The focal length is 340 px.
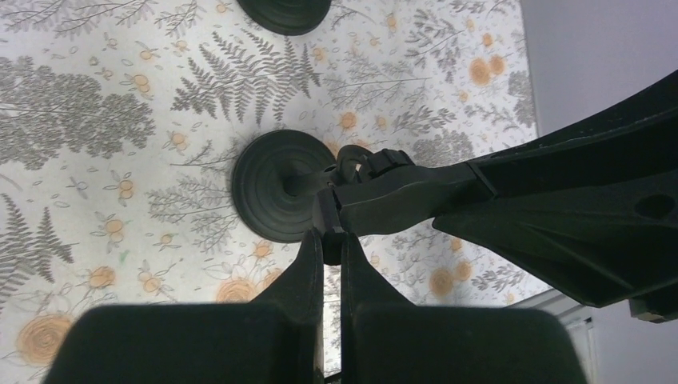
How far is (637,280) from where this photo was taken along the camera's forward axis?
0.13m

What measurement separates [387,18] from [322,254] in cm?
40.2

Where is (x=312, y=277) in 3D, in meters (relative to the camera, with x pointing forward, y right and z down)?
(0.094, -0.008, 0.022)

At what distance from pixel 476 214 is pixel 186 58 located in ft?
1.00

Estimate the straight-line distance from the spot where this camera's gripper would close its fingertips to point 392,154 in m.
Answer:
0.05

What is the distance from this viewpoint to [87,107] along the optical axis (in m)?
0.29

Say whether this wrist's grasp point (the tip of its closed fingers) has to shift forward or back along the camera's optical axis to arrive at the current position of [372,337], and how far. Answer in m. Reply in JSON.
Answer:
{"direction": "back", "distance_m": 0.114}

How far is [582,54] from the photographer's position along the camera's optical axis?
0.54 m

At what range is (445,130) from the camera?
18.23 inches

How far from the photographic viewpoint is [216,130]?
33.5cm

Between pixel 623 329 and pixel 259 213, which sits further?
pixel 623 329

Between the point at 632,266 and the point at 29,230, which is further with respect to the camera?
the point at 29,230

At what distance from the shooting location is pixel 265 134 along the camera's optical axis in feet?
1.14

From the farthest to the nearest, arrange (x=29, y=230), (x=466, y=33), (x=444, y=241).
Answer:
(x=466, y=33) → (x=444, y=241) → (x=29, y=230)

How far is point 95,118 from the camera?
11.49 inches

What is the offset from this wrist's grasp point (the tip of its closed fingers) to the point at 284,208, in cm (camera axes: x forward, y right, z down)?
(19.9, -5.5, -0.6)

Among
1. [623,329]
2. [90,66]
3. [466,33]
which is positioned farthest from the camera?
[623,329]

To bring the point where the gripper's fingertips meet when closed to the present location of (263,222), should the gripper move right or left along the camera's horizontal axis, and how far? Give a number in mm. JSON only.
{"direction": "left", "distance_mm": 75}

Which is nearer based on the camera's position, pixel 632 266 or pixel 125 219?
pixel 632 266

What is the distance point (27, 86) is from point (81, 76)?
0.122 feet

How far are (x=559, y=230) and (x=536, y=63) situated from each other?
1.724ft

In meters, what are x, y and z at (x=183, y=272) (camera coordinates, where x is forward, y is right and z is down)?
(0.318, -0.146, 0.071)

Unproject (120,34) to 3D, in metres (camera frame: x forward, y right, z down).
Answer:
(0.302, -0.196, -0.143)

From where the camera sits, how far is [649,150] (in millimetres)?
129

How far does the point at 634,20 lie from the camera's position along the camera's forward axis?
480 millimetres

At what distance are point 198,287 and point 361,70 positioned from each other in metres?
0.30

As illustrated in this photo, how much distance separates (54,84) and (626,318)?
80.0cm
